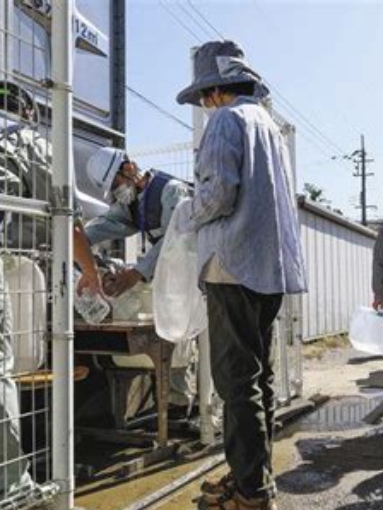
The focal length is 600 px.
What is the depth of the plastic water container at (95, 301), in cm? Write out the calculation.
Opposite edges: (74, 279), (108, 316)
Real size ≈ 24.8 cm
Apparent size = √((108 - 74)² + (316 - 279)²) = 50 px
Depth = focal length × real size / apparent size = 600 × 24.8 / 50 = 297.6 cm
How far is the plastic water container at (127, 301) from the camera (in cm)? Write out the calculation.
Opposite edges: (108, 300), (151, 300)
Real size ≈ 22.5 cm
Apparent size = 151 - 108 = 43 px
Depth = focal length × real size / apparent size = 600 × 22.5 / 43 = 314.0 cm
